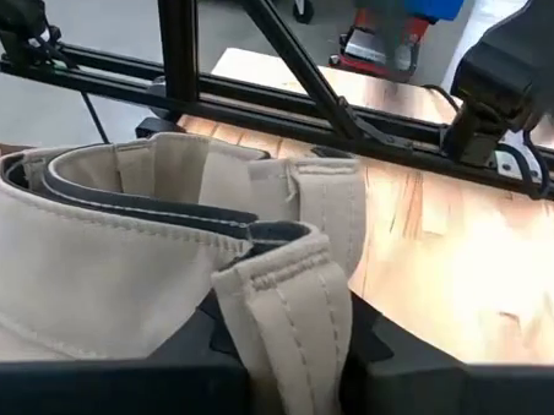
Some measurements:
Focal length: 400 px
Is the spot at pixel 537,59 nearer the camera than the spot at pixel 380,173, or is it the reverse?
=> The spot at pixel 537,59.
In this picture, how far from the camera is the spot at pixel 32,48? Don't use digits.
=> Twenty inches.
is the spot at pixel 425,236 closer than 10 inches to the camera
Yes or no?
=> No.
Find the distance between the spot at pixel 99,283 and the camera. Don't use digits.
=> Four inches.
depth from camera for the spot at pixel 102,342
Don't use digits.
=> Four inches.
